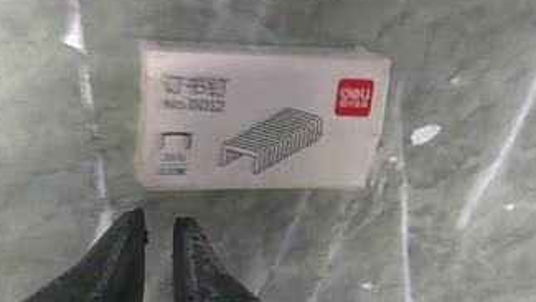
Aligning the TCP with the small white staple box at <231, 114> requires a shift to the right.
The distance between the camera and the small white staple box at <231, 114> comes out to 138 mm.
